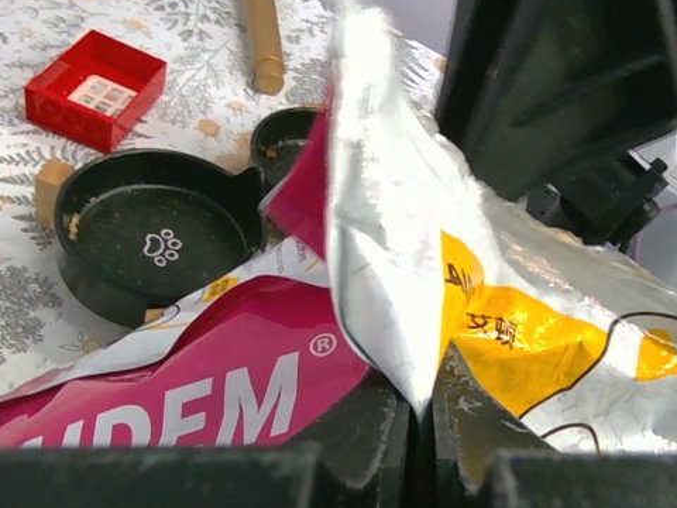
From the viewpoint, pixel (205, 119) is farther than pixel (169, 395) by approximately 39.6 cm.
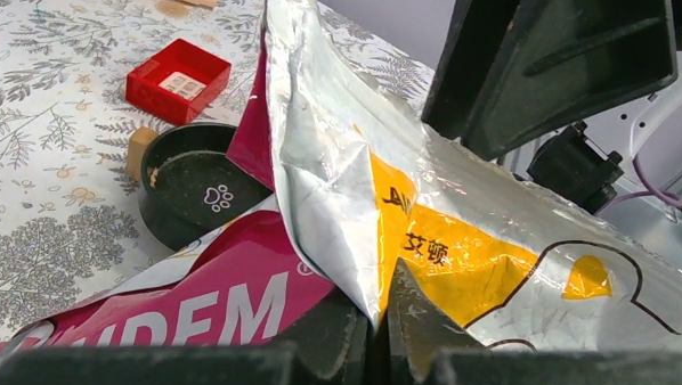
From the viewpoint, pixel (14, 296) is farther than pixel (500, 318) by approximately 18.3 cm.
